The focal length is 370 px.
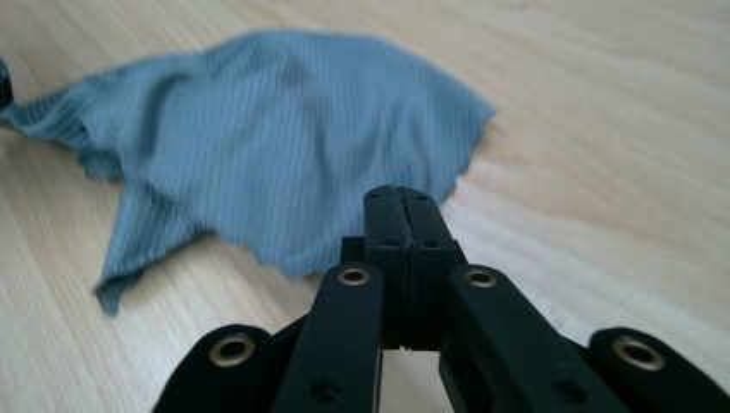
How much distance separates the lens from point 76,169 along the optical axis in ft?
0.55

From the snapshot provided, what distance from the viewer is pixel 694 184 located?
149 mm

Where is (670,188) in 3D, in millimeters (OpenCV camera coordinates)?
(123, -8, 148)

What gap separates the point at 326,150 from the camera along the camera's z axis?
0.16 metres

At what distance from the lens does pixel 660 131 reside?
6.47 inches

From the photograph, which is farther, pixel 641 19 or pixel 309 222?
pixel 641 19

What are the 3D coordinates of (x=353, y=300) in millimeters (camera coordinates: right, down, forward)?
(-2, 16, 66)

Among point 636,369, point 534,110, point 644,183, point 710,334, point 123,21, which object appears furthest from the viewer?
point 123,21

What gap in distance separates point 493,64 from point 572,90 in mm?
40

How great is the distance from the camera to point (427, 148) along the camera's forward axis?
0.16 m

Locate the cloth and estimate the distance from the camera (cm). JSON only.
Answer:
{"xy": [276, 129], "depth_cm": 15.9}

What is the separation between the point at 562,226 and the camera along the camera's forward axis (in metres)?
0.14

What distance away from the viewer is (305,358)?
0.05 metres

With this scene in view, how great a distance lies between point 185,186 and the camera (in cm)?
14.2

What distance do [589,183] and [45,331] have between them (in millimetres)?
212

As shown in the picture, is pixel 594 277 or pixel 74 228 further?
pixel 74 228

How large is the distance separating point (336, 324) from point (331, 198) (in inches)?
3.30
